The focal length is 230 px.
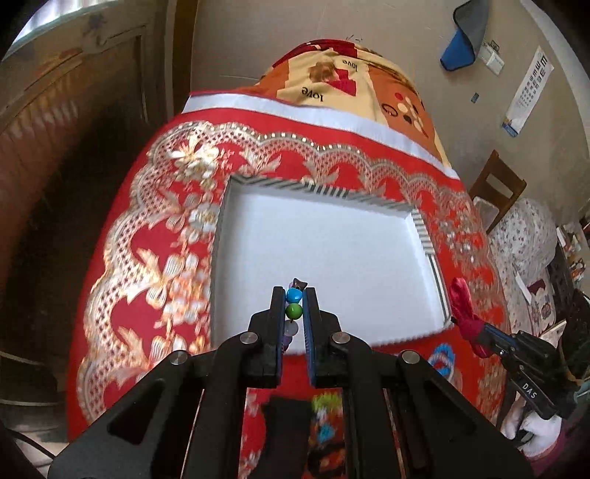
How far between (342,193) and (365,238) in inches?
3.09

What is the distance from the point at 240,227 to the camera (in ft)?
0.968

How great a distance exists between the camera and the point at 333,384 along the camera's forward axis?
0.209ft

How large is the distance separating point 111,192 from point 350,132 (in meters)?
0.537

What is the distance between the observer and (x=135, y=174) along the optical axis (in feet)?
0.963

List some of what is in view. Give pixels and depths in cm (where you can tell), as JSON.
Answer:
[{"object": "beaded strand", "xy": [294, 306]}, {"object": "red patterned cloth", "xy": [147, 258], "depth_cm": 24.1}]

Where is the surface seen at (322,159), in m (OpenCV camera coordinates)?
(0.053, -0.146, 0.383)

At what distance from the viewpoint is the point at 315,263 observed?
296 millimetres

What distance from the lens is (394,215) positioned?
0.385 meters

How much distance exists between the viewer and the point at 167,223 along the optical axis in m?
0.272

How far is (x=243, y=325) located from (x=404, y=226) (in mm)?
324

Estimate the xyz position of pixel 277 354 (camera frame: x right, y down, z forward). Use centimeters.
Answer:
(-0.5, 3.9, 7.1)

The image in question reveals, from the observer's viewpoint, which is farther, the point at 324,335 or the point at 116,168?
the point at 116,168

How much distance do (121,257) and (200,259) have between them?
110 mm

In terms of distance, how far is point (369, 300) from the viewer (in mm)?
289

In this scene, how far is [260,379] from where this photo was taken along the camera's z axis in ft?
0.205

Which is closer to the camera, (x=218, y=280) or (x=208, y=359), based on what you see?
(x=208, y=359)

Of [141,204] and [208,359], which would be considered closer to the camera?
[208,359]
